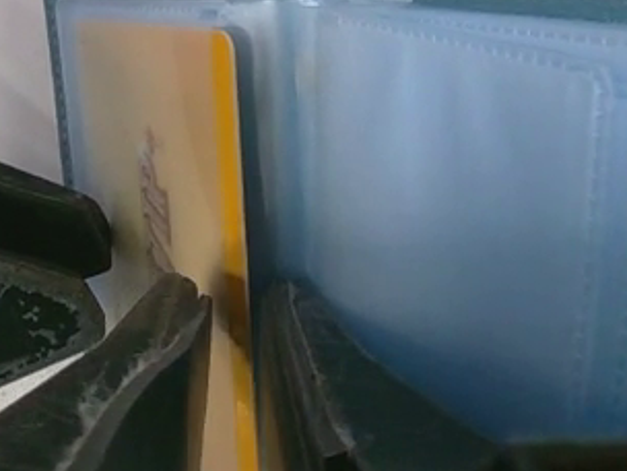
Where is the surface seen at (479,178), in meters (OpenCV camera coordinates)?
(0.021, -0.007, 0.115)

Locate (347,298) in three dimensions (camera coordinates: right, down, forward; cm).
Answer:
(0.5, 0.9, 13.7)

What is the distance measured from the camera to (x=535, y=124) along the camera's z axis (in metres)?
0.108

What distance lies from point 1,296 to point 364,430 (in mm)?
89

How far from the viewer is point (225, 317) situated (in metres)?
0.155

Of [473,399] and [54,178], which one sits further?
[54,178]

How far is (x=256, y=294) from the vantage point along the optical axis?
0.491 feet

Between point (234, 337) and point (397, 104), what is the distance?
0.177 feet

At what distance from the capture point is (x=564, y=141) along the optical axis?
105 mm

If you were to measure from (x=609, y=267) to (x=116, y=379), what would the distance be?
0.057 meters

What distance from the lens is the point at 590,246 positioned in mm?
105

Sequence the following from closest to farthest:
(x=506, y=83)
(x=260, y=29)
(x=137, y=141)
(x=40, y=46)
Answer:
(x=506, y=83) < (x=260, y=29) < (x=137, y=141) < (x=40, y=46)

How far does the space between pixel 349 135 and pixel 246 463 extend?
0.066 m

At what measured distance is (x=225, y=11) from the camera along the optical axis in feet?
0.482

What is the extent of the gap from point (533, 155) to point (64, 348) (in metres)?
0.092

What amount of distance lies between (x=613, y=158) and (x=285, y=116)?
0.055 metres

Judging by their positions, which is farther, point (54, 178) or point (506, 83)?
point (54, 178)

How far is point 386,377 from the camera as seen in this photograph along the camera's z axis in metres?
0.099

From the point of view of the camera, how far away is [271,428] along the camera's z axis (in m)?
0.139

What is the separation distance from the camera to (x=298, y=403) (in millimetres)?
95

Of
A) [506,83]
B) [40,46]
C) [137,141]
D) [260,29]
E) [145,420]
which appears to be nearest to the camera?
[145,420]

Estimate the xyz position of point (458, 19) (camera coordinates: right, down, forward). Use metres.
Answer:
(0.018, -0.028, 0.114)
